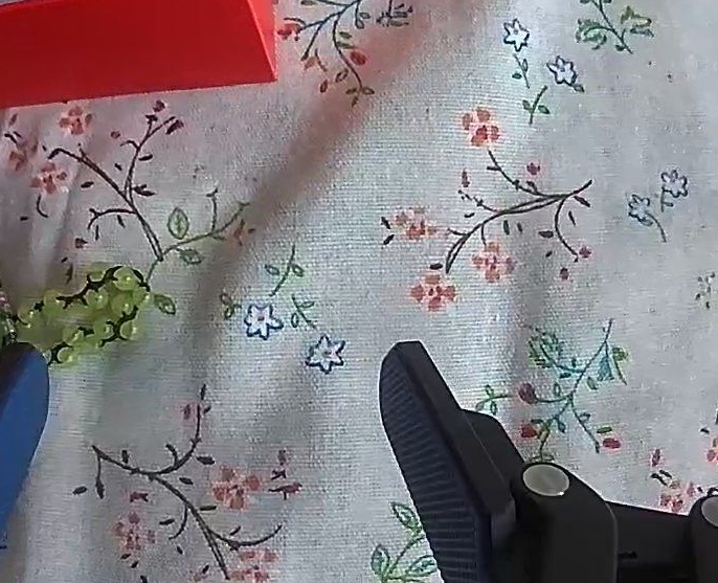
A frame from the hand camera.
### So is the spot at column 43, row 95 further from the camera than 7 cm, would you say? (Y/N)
Y

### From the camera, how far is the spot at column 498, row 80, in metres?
0.177 m.

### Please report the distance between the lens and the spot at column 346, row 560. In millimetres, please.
158 mm from the camera.

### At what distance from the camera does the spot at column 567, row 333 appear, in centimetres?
17.3 cm, roughly.

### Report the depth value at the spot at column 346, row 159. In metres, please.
I'd say 0.172 m.

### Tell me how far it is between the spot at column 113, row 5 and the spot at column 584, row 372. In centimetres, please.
About 15.4 cm, straight-line.

